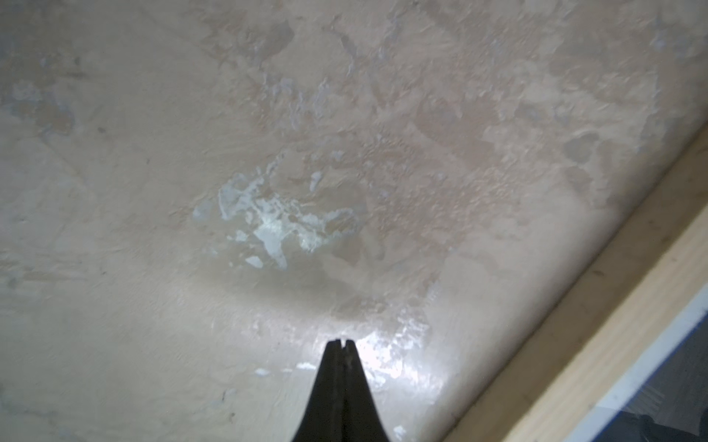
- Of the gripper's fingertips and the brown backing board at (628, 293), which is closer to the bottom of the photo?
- the gripper's fingertips
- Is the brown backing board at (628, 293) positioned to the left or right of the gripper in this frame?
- right
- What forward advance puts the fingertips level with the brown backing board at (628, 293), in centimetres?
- about 1.7 centimetres
